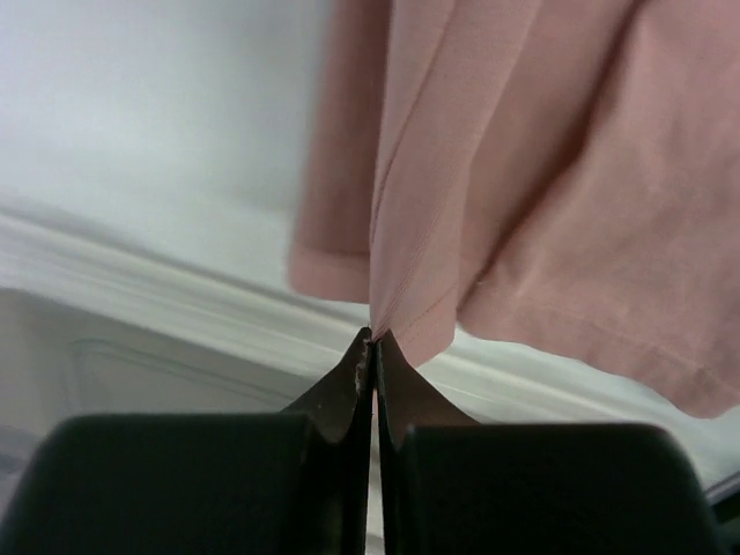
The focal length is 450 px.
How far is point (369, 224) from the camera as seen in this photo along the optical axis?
18.3cm

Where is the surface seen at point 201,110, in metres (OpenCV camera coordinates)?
(-0.063, -0.061, 0.163)

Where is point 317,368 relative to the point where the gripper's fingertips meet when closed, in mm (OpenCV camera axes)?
(-30, 28, 91)

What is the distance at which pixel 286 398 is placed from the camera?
257 millimetres

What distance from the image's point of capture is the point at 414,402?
85mm

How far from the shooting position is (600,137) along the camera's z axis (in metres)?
0.144

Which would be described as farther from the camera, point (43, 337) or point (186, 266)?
point (43, 337)

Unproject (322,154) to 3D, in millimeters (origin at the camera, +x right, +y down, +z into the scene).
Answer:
(-20, -46, 166)

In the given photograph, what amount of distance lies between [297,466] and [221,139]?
0.524ft

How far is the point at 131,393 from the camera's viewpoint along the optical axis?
27.6 cm

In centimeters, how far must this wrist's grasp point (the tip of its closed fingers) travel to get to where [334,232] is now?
5.5

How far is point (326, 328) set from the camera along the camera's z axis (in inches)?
8.73

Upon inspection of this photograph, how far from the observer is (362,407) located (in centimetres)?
8.4

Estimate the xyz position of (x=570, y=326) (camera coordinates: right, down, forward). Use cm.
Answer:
(8.6, 2.1, 20.0)

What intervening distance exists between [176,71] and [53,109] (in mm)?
56

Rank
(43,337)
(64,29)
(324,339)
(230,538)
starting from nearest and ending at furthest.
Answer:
(230,538)
(64,29)
(324,339)
(43,337)

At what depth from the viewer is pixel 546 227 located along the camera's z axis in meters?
0.167

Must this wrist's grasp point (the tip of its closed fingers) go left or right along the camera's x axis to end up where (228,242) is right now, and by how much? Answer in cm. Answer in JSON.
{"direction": "left", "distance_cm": 6.3}

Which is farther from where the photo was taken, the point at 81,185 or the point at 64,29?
the point at 81,185

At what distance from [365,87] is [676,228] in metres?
0.120

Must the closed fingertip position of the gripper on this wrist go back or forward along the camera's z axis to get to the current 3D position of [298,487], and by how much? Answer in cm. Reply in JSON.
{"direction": "back", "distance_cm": 11.5}

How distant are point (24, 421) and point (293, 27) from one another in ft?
1.087

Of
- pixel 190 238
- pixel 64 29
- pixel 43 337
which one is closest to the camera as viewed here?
pixel 64 29

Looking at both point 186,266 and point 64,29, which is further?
point 186,266

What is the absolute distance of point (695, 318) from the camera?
187 millimetres

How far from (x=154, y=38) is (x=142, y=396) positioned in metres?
0.209
